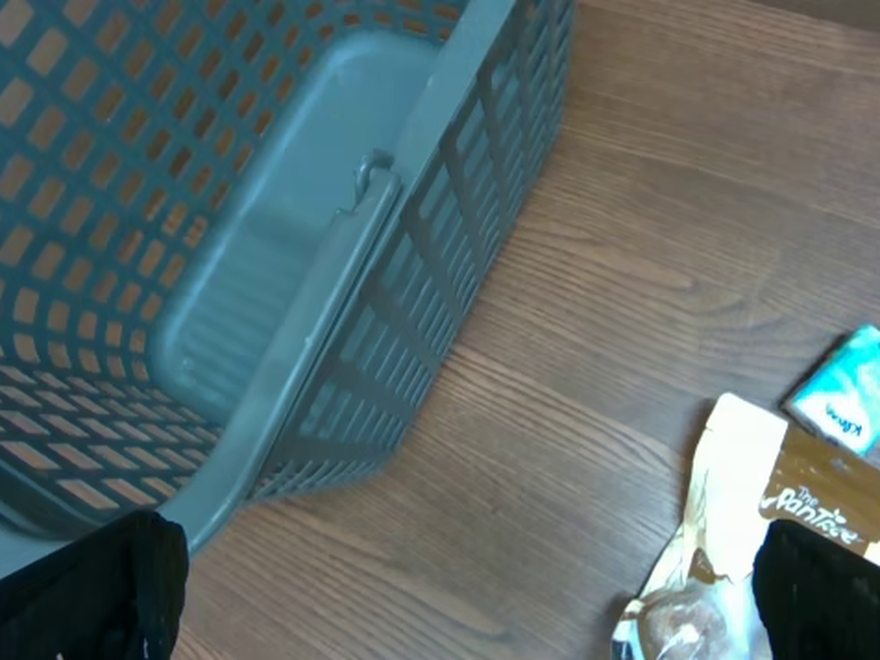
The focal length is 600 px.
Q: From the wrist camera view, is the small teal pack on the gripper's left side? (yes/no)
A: no
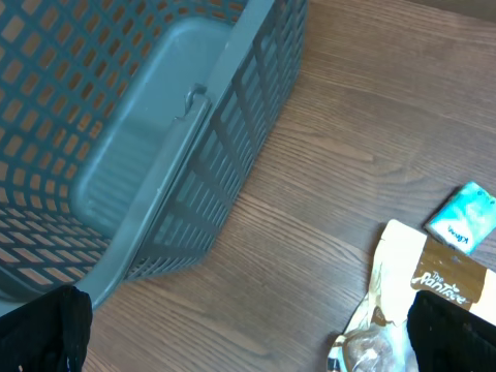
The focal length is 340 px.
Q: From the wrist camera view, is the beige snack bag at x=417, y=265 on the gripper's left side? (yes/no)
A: no
